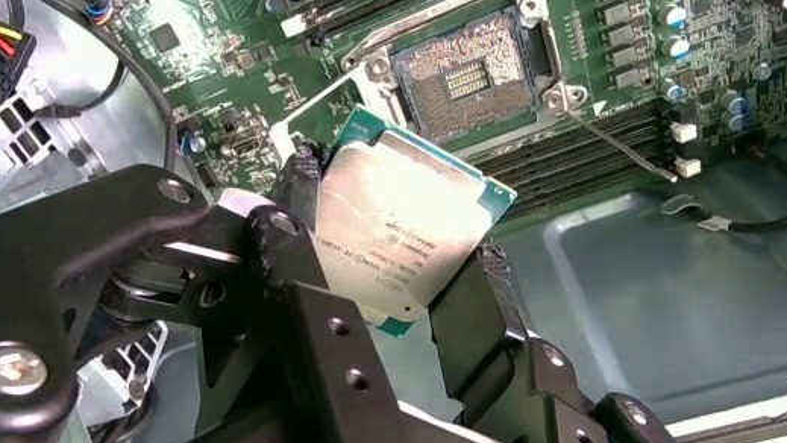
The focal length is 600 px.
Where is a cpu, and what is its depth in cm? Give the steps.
Location: (402, 222)
Endpoints: (319, 186), (461, 266)
Span in pixels = √((461 − 319)² + (266 − 186)²) = 163 px
Real span ≈ 4.2 cm
Depth = focal length × real span / span in pixels = 600 × 4.2 / 163 = 15.5 cm
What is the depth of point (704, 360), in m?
0.228
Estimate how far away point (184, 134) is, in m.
0.299
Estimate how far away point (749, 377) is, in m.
0.214
